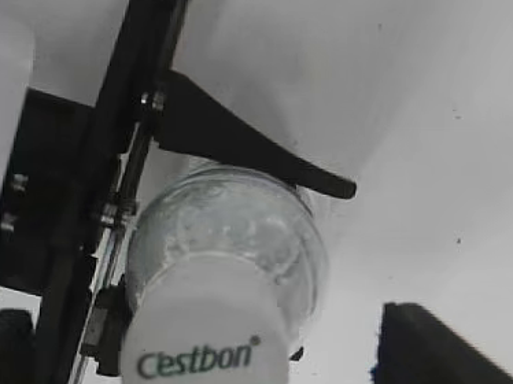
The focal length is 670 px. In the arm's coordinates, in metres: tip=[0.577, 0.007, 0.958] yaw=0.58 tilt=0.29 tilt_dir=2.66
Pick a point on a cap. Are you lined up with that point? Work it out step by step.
Cap: at (205, 376)
Where the gripper would land: (208, 357)
Offset right in the picture ≈ -0.001 m
Offset up in the picture ≈ -0.003 m
Picture right, in the arm's axes = (cos(yaw), sin(yaw)) = (cos(0.58), sin(0.58)) = (0.836, 0.548)
Picture up, in the arm's axes = (-sin(yaw), cos(yaw)) = (-0.548, 0.836)
Move = offset right * picture right + offset up * picture up = -0.001 * (0.836, 0.548) + (-0.003) * (-0.548, 0.836) = (0.001, -0.003) m
New position = tip + move = (0.577, 0.007) + (0.001, -0.003) = (0.578, 0.004) m
Distance to move = sqrt(0.001^2 + (-0.003)^2) = 0.003 m
Lined up (within 0.02 m)? 0.003 < 0.02, so yes
